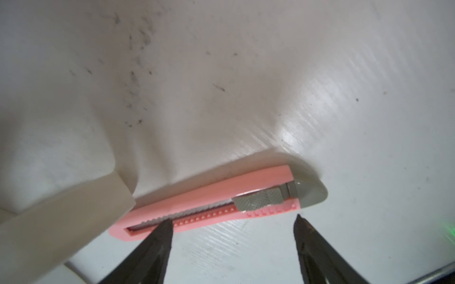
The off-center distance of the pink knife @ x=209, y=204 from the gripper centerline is 0.6 inches left.
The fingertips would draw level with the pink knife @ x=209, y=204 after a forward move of 0.7 inches.
